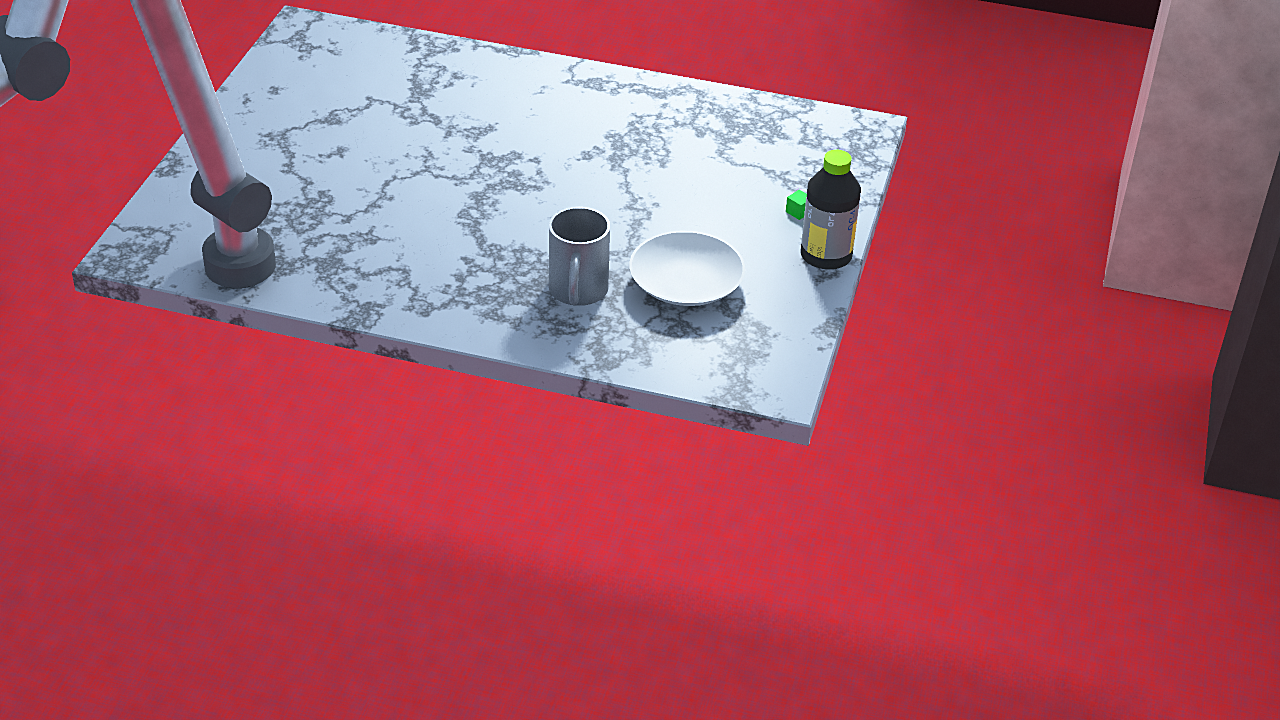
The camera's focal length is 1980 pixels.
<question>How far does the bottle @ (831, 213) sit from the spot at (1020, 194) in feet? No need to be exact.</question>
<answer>6 feet</answer>
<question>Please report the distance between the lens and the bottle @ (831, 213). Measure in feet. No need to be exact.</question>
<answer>7 feet</answer>
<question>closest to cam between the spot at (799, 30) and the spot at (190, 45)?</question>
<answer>the spot at (190, 45)</answer>
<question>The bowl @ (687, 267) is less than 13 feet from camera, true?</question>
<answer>yes</answer>
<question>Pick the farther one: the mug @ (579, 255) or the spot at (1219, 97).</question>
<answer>the spot at (1219, 97)</answer>
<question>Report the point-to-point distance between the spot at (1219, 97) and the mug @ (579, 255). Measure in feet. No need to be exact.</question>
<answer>5 feet</answer>
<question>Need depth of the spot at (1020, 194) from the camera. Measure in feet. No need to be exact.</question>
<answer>13 feet</answer>
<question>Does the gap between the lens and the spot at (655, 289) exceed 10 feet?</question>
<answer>no</answer>
